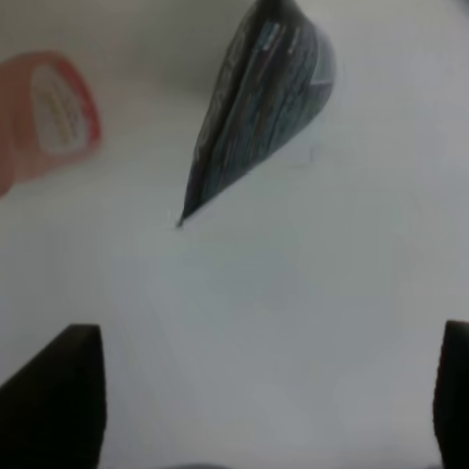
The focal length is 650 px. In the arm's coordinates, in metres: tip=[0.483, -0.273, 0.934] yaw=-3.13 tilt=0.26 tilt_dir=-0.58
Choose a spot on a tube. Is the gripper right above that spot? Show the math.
Tube: at (260, 94)
Where the gripper would land: (352, 171)
Error right in the picture ≈ -0.023 m
Error up in the picture ≈ 0.043 m
Picture right, in the arm's axes = (cos(yaw), sin(yaw)) = (cos(-3.13), sin(-3.13)) = (-1.000, -0.012)
Picture up, in the arm's axes = (-sin(yaw), cos(yaw)) = (0.012, -1.000)
Move = error right * picture right + error up * picture up = -0.023 * (-1.000, -0.012) + 0.043 * (0.012, -1.000) = (0.024, -0.043) m
Goal = tip + move = (0.483, -0.273) + (0.024, -0.043) = (0.507, -0.316) m
Distance to move = sqrt(0.024^2 + (-0.043)^2) = 0.049 m
Lined up (within 0.02 m)? 0.049 >= 0.02, so no
